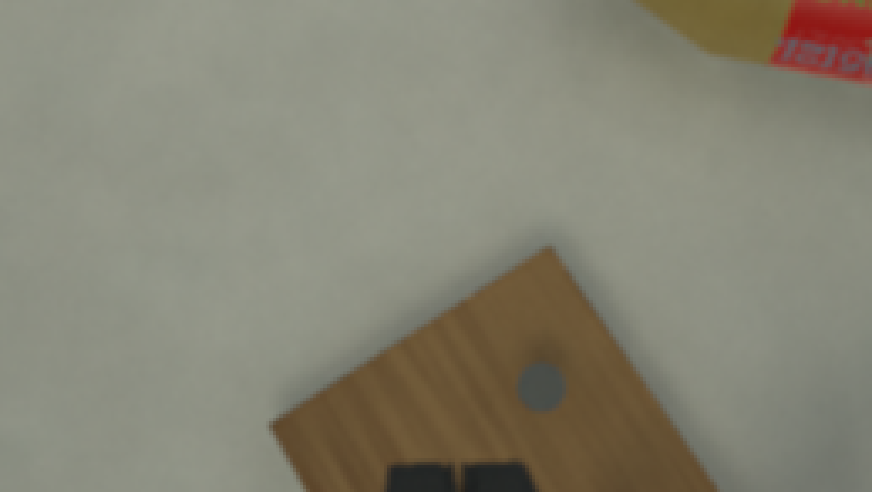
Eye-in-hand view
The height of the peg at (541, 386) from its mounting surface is 11 mm.
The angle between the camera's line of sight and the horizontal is 78°.
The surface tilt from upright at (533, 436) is 90°.
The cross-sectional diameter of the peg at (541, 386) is 14 mm.
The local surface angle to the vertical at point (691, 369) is 90°.
